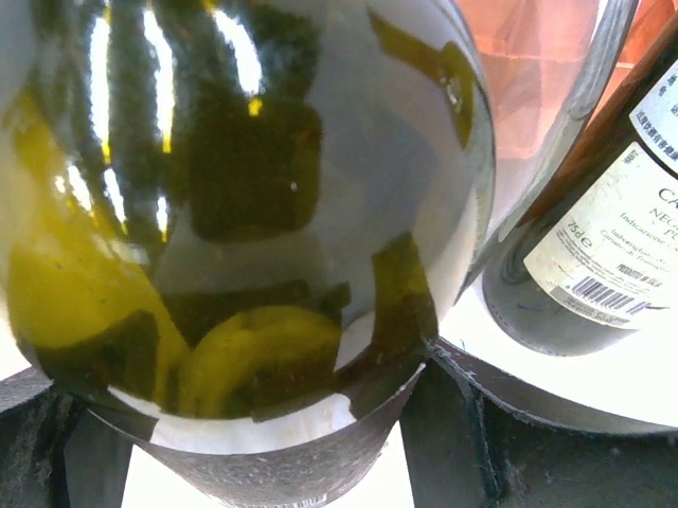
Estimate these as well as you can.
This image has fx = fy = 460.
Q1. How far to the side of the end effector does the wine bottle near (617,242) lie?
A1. Around 0.117m right.

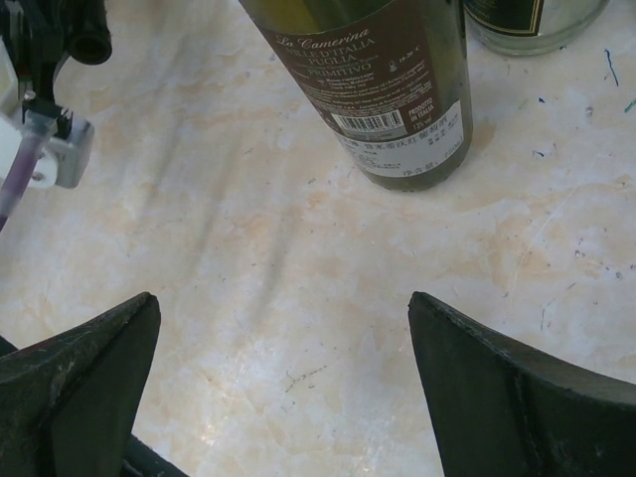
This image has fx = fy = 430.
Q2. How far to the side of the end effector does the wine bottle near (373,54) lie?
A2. Around 0.030m right.

